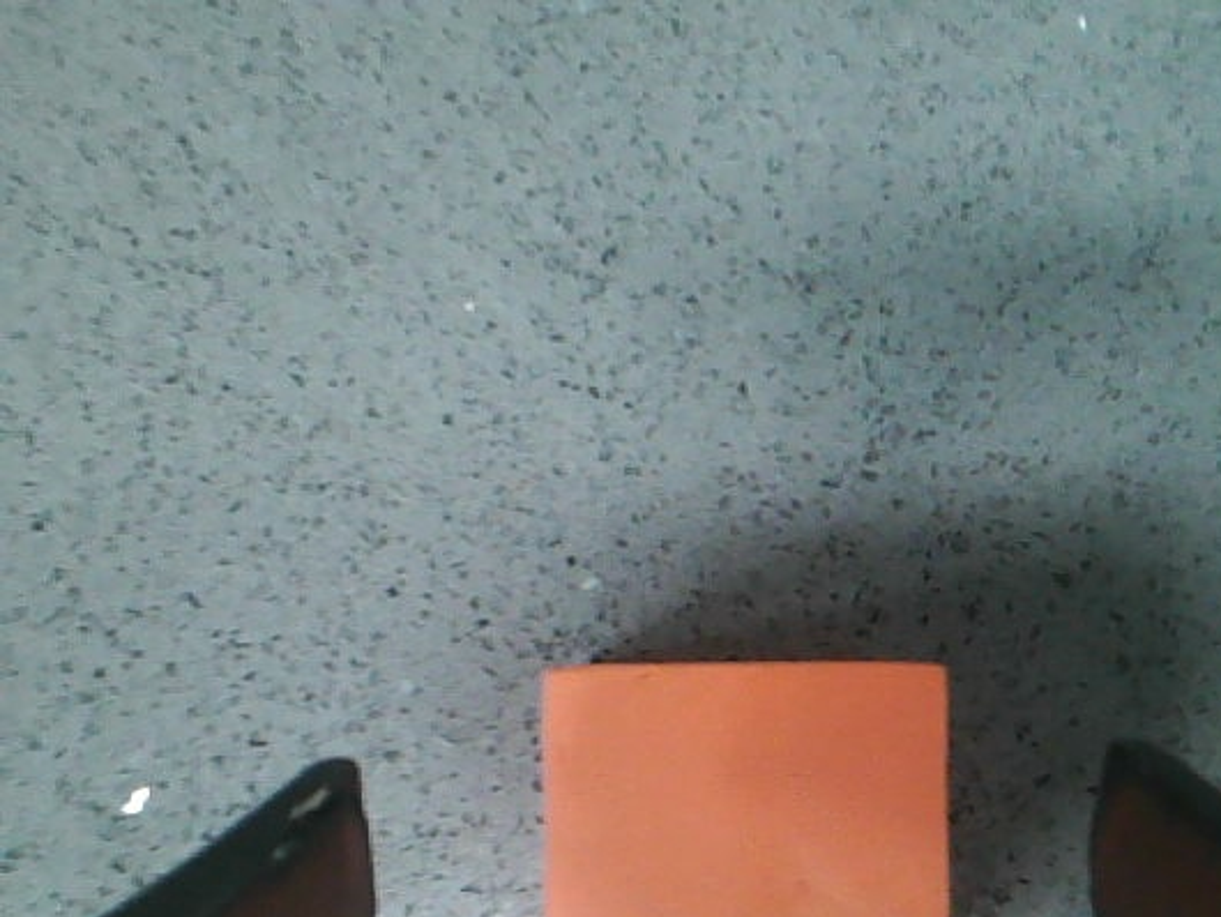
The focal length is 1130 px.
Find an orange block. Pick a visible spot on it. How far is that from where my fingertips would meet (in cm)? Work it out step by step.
Where the fingertips would meet: pixel (758, 837), depth: about 11.7 cm
Orange block: pixel (749, 812), depth: about 16.4 cm
Forward = object depth - fingertip depth = 16.4 - 11.7 = 4.7 cm
Right of the fingertips: about 0.0 cm
Down from the fingertips: about 0.9 cm
Distance = sqrt(forward^2 + right^2 + down^2) = sqrt(4.7^2 + 0.0^2 + 0.9^2) = 4.8 cm
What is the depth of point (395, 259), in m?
0.235
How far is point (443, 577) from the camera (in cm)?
22.6
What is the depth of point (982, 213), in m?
0.242
